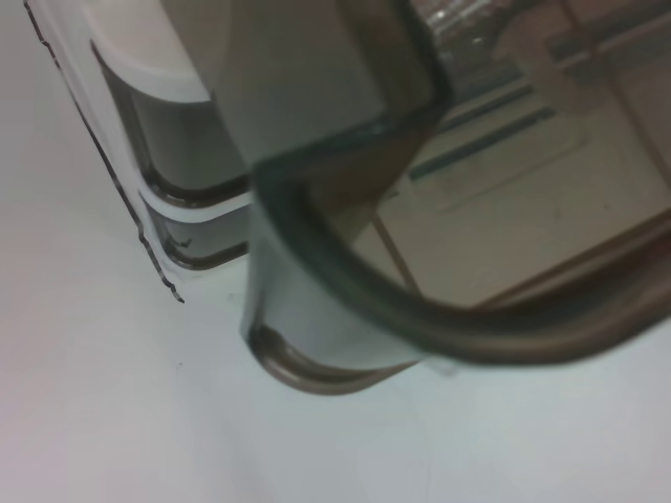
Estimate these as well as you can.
**depth from camera for the surface at (470,375)
In centimeters, please. Number only.**
31.5

**Tell me how far into the scene the surface at (241,294) sits, measured from the camera. In centimeters, please. Number only.**
31.2

**Calculate the distance from the surface at (241,294) to the surface at (470,375). In centimeters, please. Number only.**
11.9

